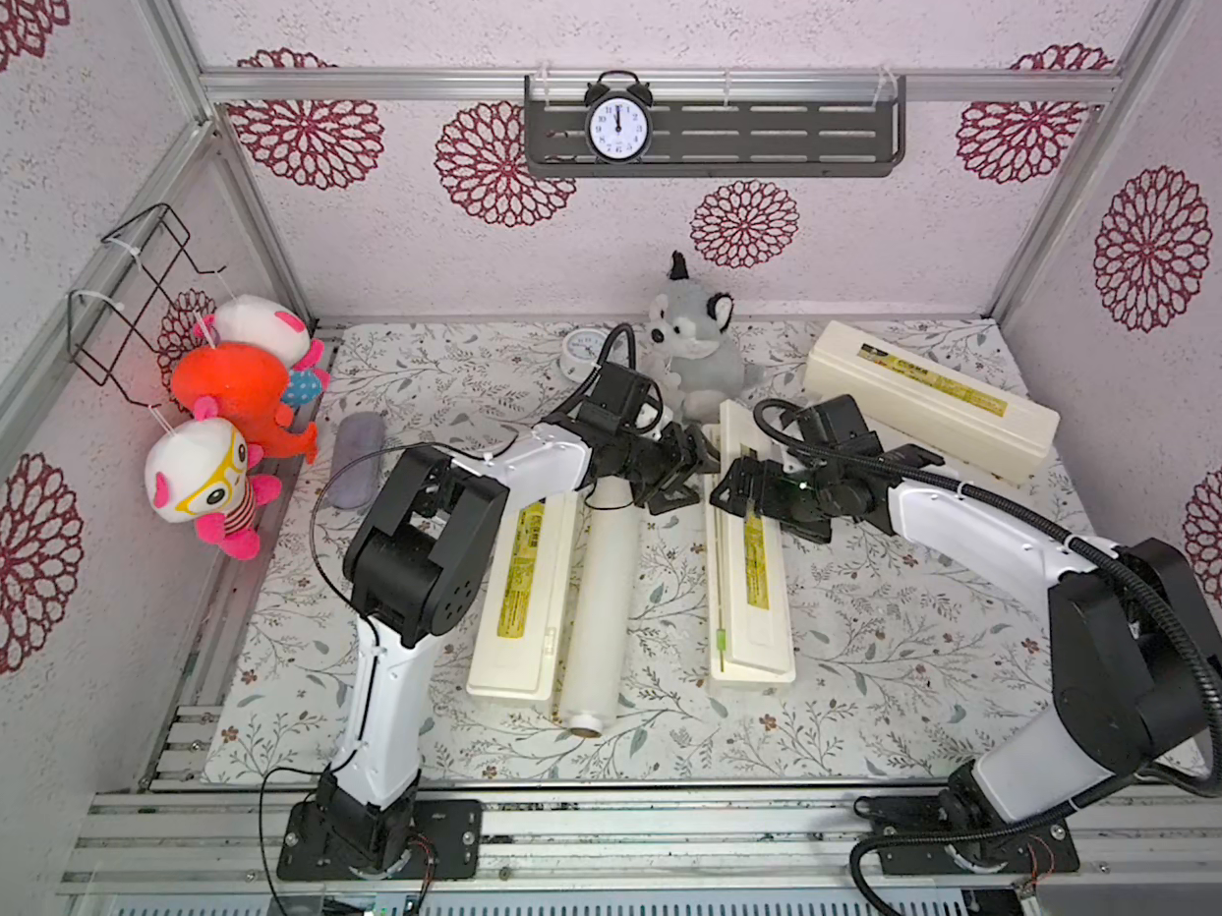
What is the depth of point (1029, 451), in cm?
97.7
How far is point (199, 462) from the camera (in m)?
0.817
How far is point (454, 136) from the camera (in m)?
1.023
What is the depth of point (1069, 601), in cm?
46.4
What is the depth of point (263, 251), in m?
1.130
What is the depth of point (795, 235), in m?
1.166
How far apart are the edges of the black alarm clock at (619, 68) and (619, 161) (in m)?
0.120
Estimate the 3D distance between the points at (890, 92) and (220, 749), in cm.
112.4
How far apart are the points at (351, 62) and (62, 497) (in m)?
0.609
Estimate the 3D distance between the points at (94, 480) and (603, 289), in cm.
75.5
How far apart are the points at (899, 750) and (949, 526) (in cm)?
37.4
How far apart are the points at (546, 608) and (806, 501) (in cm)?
31.6
